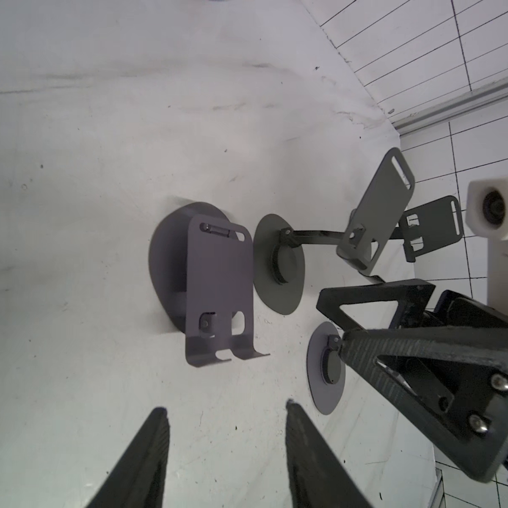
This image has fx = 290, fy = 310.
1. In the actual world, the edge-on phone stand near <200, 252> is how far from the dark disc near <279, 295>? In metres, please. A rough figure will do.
0.11 metres.
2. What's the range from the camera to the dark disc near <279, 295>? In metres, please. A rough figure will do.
0.26 metres.
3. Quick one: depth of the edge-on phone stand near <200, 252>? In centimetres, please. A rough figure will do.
17 centimetres.
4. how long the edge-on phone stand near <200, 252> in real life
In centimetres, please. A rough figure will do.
10 centimetres.
